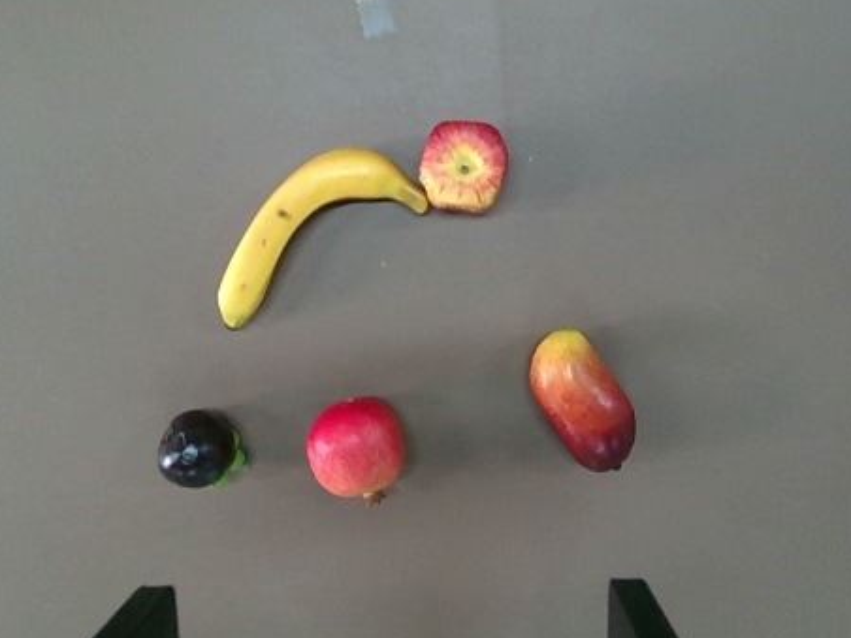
If a scanner swept across the photo starting from its right edge, which would it reach first, the curved yellow banana or the red-yellow mango? the red-yellow mango
A hand reaching in from which edge of the photo is less likely to knock the curved yellow banana, right or left? right
If the image were flipped left-to-right, on which side of the red pomegranate would the red-yellow mango be, right or left? left
Turn the image upside down: which of the curved yellow banana or the red-yellow mango would now appear higher? the red-yellow mango
If I slice the image with a vertical cut through the gripper, which piece, right or left, would contain the red pomegranate? left
